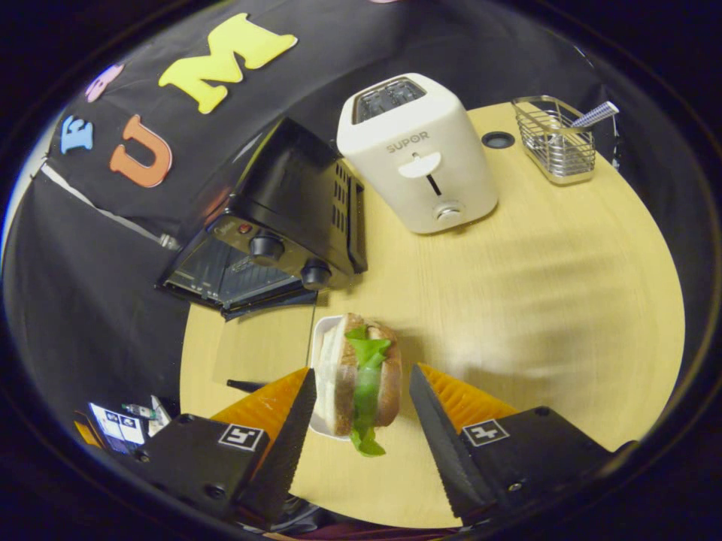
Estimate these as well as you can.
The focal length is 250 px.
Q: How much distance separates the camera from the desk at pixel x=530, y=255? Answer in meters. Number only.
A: 0.206
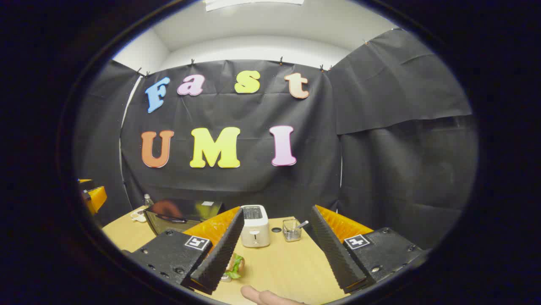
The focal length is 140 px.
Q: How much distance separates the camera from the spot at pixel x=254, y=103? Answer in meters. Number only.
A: 0.910
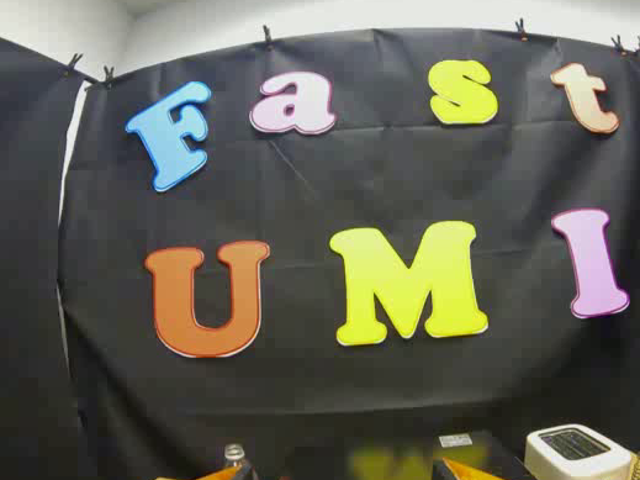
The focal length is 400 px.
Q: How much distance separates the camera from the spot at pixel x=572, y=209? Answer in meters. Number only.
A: 0.822
